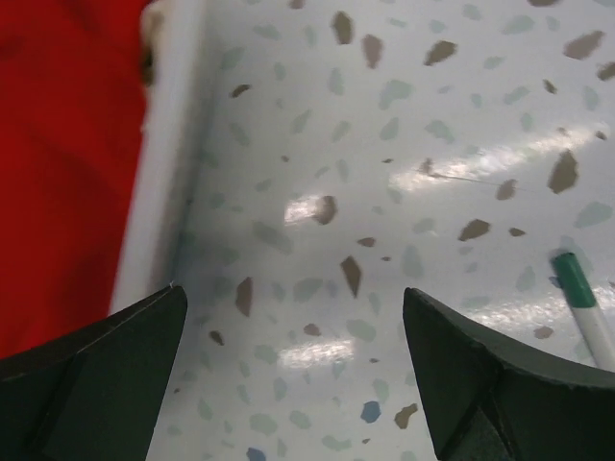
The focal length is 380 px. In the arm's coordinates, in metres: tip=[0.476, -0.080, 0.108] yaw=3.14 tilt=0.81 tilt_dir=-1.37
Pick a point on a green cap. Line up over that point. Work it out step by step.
Green cap: at (578, 290)
Going straight down, the gripper lands at: (329, 264)
Gap right in the image ≈ 0.143 m
Gap up in the image ≈ -0.011 m
Image right, in the arm's axes = (cos(yaw), sin(yaw)) = (cos(3.14), sin(3.14)) = (-1.000, 0.002)
Image up, in the arm's axes = (-sin(yaw), cos(yaw)) = (-0.002, -1.000)
Move = gap right * image right + gap up * image up = 0.143 * (-1.000, 0.002) + (-0.011) * (-0.002, -1.000) = (-0.143, 0.011) m
New position = tip + move = (0.476, -0.080) + (-0.143, 0.011) = (0.333, -0.069) m
Distance to move = sqrt((-0.143)^2 + 0.011^2) = 0.143 m
Lined up before the move (within 0.02 m)? 0.143 >= 0.02, so no
